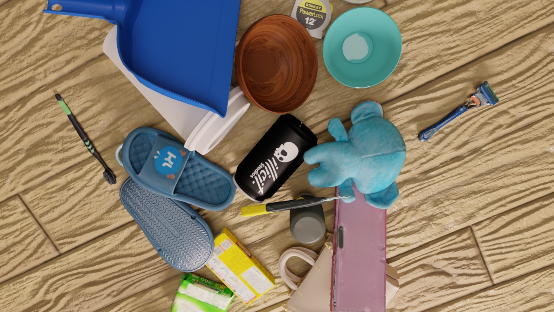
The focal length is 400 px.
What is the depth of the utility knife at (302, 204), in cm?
64.9
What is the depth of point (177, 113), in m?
0.567
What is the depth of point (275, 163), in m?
0.638
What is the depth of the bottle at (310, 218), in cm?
69.1
